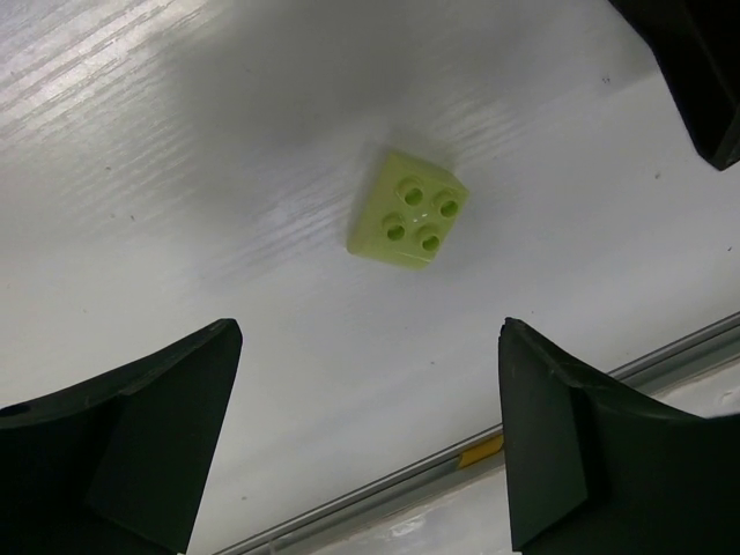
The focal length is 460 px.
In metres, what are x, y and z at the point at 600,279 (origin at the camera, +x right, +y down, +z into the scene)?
(0.127, -0.001, 0.250)

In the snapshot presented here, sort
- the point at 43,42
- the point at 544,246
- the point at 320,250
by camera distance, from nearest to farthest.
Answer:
the point at 43,42 < the point at 320,250 < the point at 544,246

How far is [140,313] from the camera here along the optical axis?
0.659 ft

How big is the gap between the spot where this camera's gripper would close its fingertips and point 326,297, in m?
0.07

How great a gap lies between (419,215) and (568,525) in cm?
11.9

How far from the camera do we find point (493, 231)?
215mm

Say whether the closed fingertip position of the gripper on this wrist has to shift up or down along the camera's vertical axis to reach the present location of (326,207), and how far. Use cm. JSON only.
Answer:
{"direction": "up", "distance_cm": 4.8}

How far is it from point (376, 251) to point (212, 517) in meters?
0.23

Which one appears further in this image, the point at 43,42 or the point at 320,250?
the point at 320,250

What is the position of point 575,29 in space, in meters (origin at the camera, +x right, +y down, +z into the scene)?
(0.077, -0.095, 0.169)

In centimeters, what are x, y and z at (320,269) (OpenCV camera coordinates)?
(-2.2, -0.5, 20.8)

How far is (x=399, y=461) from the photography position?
0.31 metres

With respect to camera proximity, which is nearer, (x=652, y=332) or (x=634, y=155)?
(x=634, y=155)

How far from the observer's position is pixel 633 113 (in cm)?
19.5

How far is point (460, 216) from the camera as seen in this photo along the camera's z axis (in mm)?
207

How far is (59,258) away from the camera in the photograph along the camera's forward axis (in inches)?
7.03

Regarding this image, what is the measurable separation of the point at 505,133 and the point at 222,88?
0.368ft

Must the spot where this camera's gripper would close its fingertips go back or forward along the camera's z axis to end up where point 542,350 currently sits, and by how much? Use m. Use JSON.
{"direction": "back", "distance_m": 0.035}

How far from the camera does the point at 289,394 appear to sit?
9.84 inches

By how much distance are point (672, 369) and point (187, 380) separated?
0.33 meters

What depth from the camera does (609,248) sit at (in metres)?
0.24

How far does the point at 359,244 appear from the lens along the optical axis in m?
0.19

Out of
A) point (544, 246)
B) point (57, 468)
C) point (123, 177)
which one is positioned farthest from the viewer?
point (544, 246)

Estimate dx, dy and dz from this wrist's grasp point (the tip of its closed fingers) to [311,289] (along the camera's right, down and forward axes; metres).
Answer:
(-0.021, -0.013, 0.063)

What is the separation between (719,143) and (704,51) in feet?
0.08

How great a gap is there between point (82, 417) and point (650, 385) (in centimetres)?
35.2

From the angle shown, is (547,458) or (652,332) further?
(652,332)
